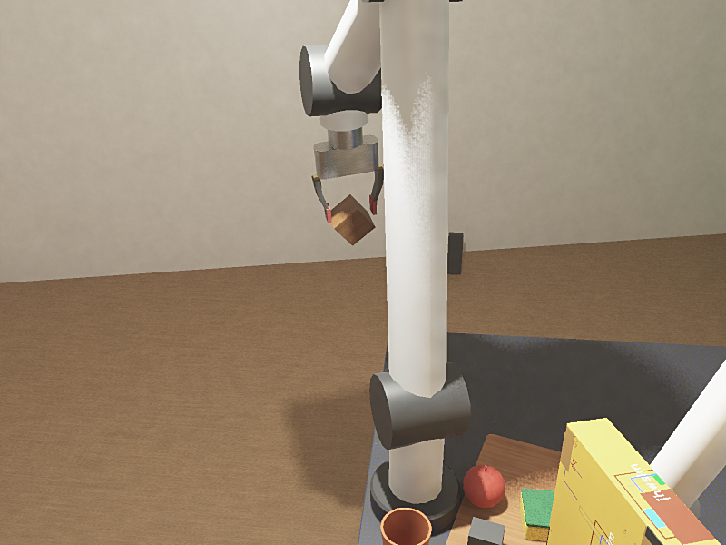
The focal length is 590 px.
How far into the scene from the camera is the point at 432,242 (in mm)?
751

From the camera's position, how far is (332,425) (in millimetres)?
2578

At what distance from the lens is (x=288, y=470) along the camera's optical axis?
233.1 cm

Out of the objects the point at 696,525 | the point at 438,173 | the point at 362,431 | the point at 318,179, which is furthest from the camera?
the point at 362,431

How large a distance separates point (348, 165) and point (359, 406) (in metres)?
1.85

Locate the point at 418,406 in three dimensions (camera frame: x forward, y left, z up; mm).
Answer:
(812, -77, -185)

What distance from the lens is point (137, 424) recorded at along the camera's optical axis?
8.511ft

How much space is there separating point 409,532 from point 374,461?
230 mm

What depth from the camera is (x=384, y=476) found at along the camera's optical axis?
3.098 ft

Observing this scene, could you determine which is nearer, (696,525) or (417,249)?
(696,525)

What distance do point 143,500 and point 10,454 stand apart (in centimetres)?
68.7

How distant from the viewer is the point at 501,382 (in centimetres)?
124.0

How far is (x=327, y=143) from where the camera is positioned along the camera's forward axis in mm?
1031

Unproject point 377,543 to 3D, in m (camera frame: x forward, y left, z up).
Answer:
(0.869, -0.021, -0.401)

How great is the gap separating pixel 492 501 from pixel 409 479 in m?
0.14

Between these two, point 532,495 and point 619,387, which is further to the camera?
point 619,387

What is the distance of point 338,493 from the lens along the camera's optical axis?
2215mm

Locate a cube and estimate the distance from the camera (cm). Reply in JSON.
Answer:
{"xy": [351, 220], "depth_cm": 109.1}
